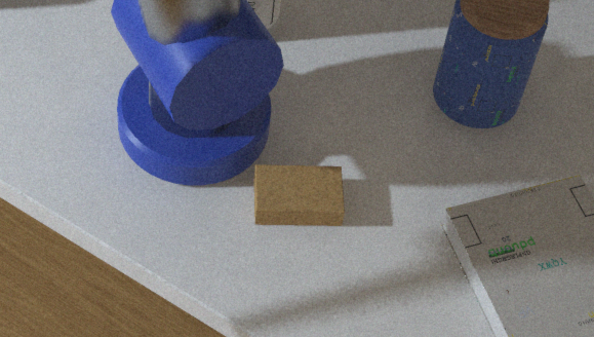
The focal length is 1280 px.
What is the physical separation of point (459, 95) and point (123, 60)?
1.047 ft

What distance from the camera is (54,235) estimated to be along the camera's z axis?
2139mm

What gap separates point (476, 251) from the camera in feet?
3.585

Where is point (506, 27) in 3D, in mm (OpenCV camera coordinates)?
(178, -120, 1092)

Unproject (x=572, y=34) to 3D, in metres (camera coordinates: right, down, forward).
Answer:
(0.276, -0.134, 1.286)

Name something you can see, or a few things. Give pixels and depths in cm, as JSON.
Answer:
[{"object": "book", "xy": [560, 289], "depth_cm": 107.8}, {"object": "jar", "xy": [490, 46], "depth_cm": 110.7}]

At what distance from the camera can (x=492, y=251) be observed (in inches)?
43.08

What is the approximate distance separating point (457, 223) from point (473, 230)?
0.60 inches

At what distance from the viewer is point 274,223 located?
3.676 feet

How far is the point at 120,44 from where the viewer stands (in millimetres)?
1229

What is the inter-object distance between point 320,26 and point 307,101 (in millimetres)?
97

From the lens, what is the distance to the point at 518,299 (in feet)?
3.505

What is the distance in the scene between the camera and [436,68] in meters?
1.245

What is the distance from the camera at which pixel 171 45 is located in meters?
1.025
